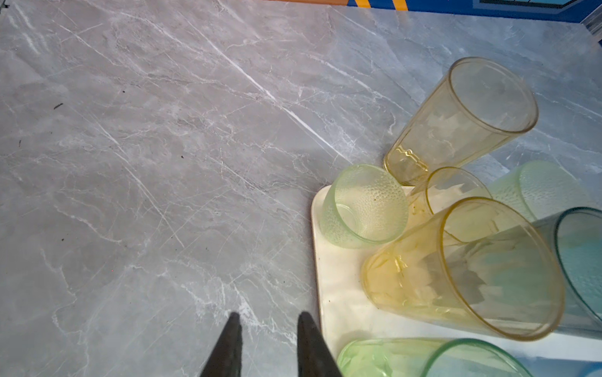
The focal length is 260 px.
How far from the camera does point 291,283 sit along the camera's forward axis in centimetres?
28.6

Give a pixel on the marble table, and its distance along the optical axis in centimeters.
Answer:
(111, 154), 28.9 centimeters

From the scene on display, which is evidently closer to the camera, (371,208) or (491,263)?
(491,263)

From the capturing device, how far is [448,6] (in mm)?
572

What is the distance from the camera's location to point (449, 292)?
0.172m

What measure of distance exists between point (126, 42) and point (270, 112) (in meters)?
0.240

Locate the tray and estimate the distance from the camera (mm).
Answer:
[339, 301], 288 mm

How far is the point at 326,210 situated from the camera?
0.859 ft

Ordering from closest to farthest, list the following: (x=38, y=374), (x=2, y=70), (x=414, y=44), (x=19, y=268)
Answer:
(x=38, y=374), (x=19, y=268), (x=2, y=70), (x=414, y=44)

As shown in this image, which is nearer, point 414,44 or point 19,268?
point 19,268

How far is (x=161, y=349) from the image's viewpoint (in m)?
0.235

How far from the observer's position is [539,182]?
27.9 centimetres

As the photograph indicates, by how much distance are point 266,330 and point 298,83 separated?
31.5 centimetres

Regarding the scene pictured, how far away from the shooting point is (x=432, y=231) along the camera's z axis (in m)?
0.190

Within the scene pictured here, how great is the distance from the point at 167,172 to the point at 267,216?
0.430 ft

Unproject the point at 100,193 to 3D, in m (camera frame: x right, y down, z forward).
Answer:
(-0.229, 0.005, 0.270)

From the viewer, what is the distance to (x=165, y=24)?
0.383m

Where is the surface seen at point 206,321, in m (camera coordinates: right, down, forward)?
(-0.096, 0.124, 0.252)

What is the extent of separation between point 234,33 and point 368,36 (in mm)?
239
